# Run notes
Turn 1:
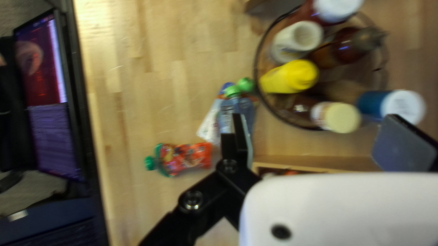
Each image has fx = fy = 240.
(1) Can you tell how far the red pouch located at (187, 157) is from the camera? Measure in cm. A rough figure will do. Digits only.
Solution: 48
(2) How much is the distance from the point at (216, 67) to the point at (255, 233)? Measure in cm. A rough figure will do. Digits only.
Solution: 44
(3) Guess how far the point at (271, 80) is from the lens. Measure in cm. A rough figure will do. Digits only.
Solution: 39
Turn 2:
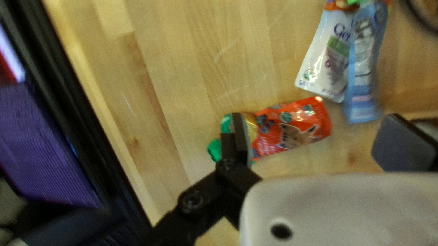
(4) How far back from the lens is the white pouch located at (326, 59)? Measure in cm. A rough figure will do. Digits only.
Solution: 26
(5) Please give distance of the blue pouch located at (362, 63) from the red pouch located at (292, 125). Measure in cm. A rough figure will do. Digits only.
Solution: 9
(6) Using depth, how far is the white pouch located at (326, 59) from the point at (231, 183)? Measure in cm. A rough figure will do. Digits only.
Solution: 21
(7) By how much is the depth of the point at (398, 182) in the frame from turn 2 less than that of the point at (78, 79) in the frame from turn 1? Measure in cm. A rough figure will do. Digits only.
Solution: 41
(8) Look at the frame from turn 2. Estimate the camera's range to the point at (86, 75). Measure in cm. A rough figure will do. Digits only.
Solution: 26
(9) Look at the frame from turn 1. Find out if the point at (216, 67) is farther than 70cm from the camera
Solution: No
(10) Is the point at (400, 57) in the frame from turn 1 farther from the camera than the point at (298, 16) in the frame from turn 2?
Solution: Yes
